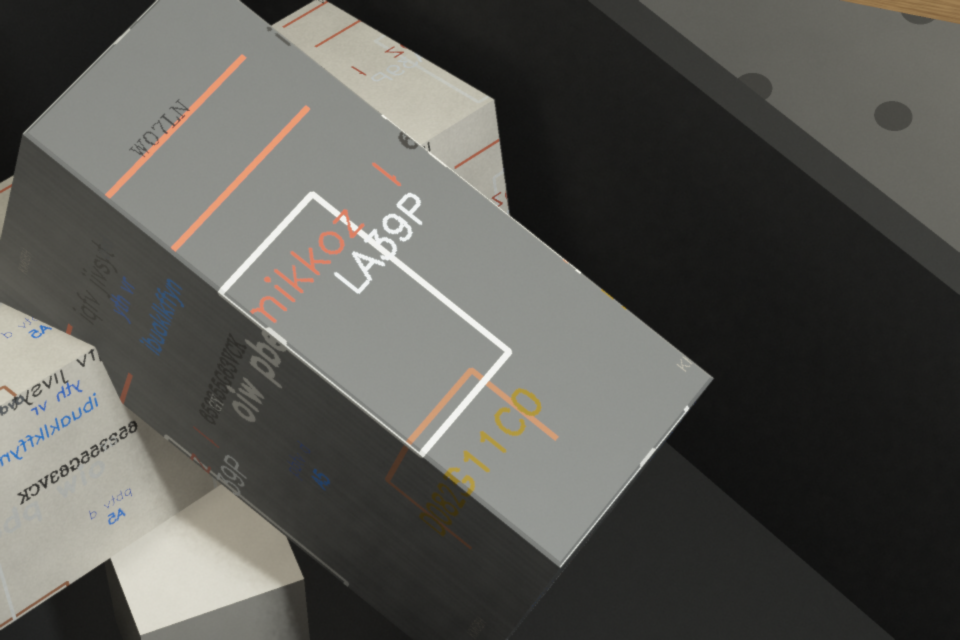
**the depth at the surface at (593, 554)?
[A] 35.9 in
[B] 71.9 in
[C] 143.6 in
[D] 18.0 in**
[A] 35.9 in

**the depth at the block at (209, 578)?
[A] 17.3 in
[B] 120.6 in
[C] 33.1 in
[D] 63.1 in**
[C] 33.1 in

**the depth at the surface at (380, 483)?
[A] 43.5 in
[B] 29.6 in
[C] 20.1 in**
[B] 29.6 in

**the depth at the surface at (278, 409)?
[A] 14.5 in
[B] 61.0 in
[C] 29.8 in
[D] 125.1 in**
[C] 29.8 in

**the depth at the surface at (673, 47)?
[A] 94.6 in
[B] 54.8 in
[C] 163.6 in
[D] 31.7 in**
[D] 31.7 in

